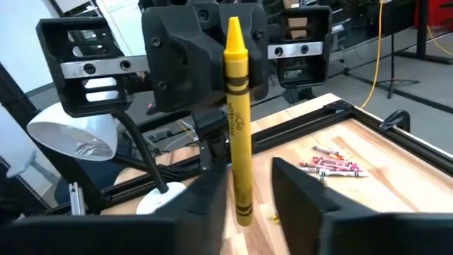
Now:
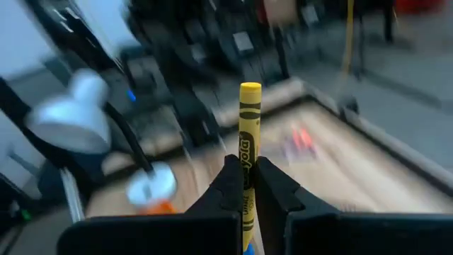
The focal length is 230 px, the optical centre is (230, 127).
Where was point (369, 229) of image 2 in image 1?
on the gripper
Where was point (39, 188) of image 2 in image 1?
[55, 197]
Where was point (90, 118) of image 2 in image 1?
[98, 123]
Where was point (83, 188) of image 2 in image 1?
[91, 204]
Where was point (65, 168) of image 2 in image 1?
[74, 180]
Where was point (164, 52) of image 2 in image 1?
moved
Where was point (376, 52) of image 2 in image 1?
[408, 70]
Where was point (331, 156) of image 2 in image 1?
[380, 179]
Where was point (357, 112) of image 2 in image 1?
[407, 128]
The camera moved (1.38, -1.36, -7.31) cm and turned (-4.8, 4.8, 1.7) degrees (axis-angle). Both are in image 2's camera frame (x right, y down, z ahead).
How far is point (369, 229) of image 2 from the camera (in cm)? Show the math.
Same point in image 1: it moves with the camera, so can't triangulate
Depth ≈ 3.4 cm
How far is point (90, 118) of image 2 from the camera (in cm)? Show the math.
Same point in image 1: (98, 123)
Lens distortion: small
Corrected for the turn = (98, 123) rotated by (4.8, -4.8, -1.7) degrees = (70, 107)
Parallax in x = 70 − 90 = -20 px
Pixels from centre = 70 − 230 = -160 px
Depth = (focal length × move right − pixels from centre × move ahead) / parallax = (230 × 1.38 − (-160) × (-7.31)) / (-20) = (317.4 − 1169.6) / (-20) = -852.2 / (-20) = 42.6 cm
